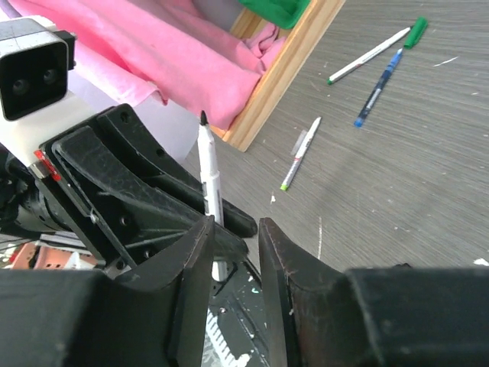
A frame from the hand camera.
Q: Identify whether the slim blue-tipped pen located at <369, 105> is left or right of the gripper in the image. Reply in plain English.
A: Aligning the TCP with the slim blue-tipped pen located at <369, 105> requires a shift to the right.
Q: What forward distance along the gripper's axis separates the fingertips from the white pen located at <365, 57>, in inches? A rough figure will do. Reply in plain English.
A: In the gripper's forward direction, the gap from the tips to the white pen located at <365, 57> measures 14in.
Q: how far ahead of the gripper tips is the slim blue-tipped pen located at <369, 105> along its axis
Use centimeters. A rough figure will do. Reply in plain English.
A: The remaining forward travel before the fingers are even with the slim blue-tipped pen located at <369, 105> is 27cm.
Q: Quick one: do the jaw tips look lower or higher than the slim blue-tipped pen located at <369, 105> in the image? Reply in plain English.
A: In the image, the jaw tips appear lower than the slim blue-tipped pen located at <369, 105>.
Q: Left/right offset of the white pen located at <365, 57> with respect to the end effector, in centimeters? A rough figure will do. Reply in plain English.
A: In the left-right direction, the white pen located at <365, 57> is displaced from the claw by 19cm to the right.
